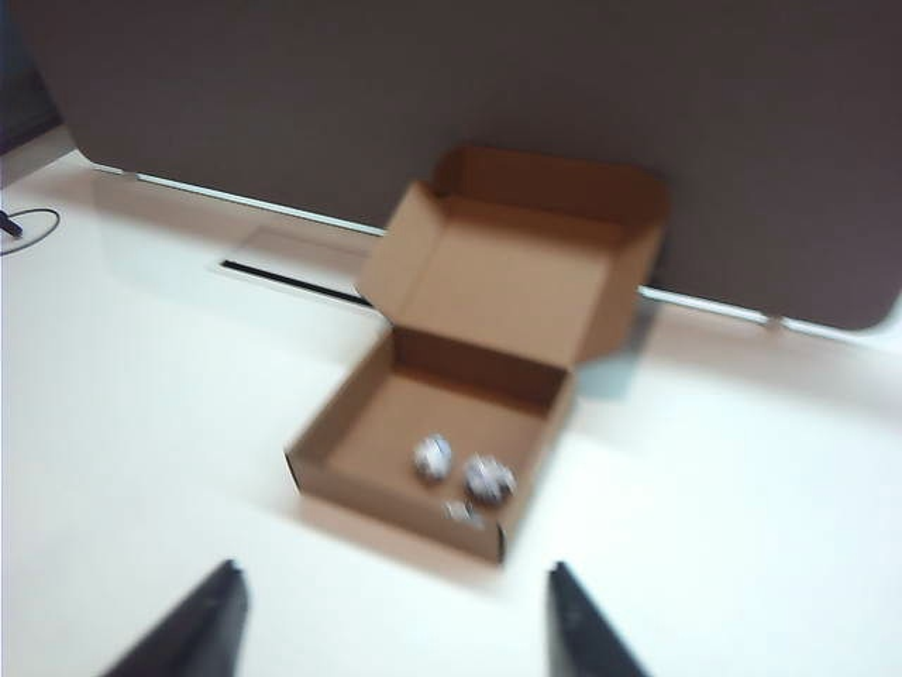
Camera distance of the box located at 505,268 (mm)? 677 millimeters.
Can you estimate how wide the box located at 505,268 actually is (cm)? 24.0 centimeters.
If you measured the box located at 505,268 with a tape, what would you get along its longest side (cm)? 40.0 centimeters.
